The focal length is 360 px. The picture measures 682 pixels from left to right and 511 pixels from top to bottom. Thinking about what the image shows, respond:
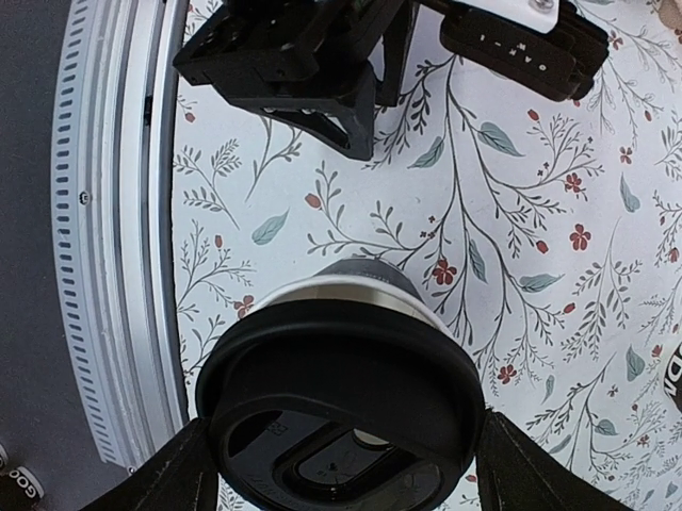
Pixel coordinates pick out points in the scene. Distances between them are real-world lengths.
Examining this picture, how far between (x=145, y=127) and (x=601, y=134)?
31.6 cm

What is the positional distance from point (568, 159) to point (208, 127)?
234 mm

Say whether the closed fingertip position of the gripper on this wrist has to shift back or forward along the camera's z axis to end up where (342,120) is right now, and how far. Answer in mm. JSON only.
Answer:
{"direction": "forward", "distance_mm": 44}

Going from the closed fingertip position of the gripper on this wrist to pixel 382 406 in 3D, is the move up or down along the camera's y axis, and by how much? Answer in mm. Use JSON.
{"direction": "up", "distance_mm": 21}

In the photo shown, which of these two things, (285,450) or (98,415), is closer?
(285,450)

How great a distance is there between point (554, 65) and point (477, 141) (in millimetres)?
117

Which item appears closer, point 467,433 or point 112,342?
point 467,433

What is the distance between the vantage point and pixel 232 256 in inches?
9.18

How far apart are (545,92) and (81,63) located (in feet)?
1.074

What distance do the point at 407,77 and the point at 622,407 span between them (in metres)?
0.301

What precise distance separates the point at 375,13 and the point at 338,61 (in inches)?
0.92

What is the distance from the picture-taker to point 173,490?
0.058 meters

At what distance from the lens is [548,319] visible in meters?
0.214

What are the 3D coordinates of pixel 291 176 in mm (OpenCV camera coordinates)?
(-31, -47, 219)

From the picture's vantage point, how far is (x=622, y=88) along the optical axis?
0.586 feet

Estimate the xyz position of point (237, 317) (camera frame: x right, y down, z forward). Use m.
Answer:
(-0.073, 0.045, 0.242)

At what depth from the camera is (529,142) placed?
7.73 inches

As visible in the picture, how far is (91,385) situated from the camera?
276 millimetres

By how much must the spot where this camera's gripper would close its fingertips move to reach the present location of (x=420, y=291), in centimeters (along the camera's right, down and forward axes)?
(4.7, -2.9, 12.9)

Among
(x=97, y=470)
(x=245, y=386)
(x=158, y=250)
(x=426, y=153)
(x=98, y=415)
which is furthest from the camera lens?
(x=97, y=470)

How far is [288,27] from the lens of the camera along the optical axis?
94mm

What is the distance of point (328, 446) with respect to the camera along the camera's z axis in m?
0.082

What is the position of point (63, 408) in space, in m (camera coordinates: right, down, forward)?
(-0.307, 0.171, 0.292)

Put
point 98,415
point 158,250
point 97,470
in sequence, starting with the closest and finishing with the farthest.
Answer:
point 158,250, point 98,415, point 97,470

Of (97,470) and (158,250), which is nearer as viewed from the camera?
(158,250)

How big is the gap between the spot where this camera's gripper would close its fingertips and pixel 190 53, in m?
0.141

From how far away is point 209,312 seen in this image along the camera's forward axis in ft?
0.799
